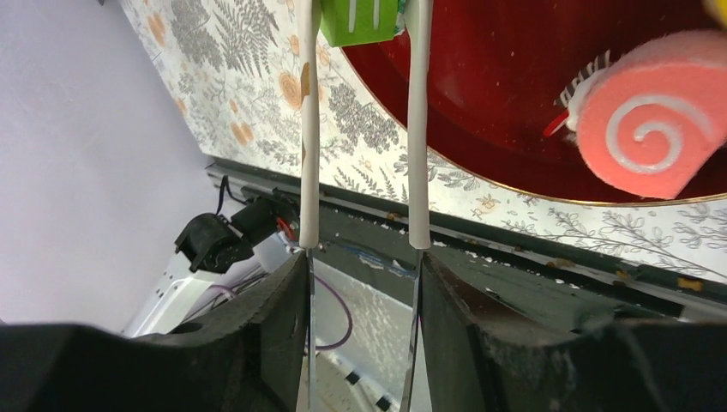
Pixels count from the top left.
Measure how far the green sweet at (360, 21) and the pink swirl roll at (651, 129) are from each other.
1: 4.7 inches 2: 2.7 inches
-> 1
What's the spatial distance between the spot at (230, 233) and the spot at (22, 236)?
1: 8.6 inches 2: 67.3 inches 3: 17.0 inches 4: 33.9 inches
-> 3
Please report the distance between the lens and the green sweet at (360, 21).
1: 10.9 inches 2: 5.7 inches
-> 2
